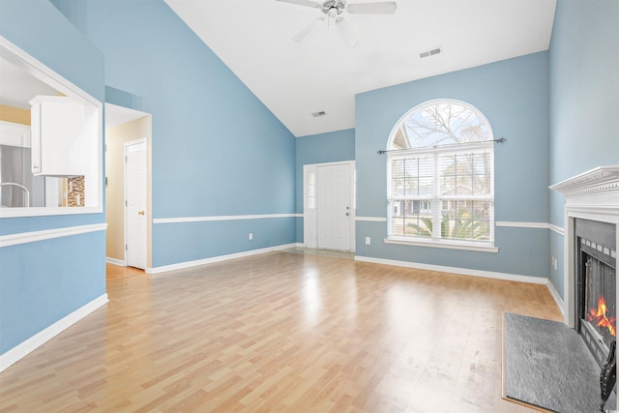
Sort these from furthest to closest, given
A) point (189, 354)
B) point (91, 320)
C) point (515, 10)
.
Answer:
point (515, 10) → point (91, 320) → point (189, 354)

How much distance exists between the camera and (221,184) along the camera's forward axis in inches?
216

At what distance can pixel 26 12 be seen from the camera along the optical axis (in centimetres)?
212

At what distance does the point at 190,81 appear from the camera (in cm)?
491

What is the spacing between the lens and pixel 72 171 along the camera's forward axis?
9.54ft

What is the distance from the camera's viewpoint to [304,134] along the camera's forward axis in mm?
7254

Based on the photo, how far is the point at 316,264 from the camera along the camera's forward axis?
5.22 meters

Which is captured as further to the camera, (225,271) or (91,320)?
(225,271)

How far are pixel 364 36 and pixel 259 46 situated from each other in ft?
5.99

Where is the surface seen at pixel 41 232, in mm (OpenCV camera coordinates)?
(-2093, 204, 2268)

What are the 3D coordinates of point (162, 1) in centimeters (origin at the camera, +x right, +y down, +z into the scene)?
(-227, -318, 451)

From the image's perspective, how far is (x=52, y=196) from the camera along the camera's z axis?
3793 millimetres

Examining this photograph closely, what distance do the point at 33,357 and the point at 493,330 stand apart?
3.56 metres

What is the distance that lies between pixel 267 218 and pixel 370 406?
523 centimetres

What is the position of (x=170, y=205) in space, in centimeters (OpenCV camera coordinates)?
(-223, -2, 467)

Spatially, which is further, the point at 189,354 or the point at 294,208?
the point at 294,208

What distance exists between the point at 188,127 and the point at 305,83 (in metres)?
2.31

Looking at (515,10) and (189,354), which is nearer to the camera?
(189,354)

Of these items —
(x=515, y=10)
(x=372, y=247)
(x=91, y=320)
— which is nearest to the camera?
(x=91, y=320)

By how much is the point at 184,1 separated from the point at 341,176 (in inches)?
169

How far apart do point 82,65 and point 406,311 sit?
3975mm

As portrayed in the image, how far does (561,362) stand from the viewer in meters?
1.96

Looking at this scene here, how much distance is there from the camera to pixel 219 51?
5254 mm
